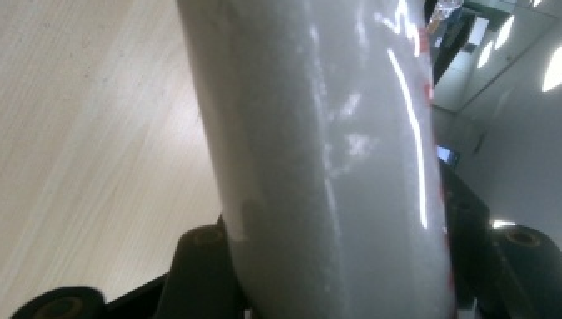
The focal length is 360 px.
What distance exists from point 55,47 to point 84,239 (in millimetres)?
136

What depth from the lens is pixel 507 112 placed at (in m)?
3.389

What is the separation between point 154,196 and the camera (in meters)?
0.328

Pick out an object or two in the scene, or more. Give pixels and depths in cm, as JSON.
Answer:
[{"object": "bag", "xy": [332, 136], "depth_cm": 5.5}]

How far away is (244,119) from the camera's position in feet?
0.185

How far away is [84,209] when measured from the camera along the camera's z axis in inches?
9.76

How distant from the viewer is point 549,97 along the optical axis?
3.005 metres

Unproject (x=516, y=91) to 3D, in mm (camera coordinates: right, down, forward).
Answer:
(2266, -659, 3294)

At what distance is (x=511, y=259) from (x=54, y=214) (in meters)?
0.239

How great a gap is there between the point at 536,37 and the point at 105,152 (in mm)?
4013

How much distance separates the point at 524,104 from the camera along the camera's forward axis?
3.239m

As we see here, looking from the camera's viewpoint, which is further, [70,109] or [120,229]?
[120,229]

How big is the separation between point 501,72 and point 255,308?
155.53 inches

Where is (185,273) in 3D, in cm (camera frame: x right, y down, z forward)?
(-1.7, 2.0, 6.7)

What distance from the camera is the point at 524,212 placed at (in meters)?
2.913

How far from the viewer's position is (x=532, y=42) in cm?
318.3

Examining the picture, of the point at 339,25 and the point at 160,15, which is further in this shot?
the point at 160,15
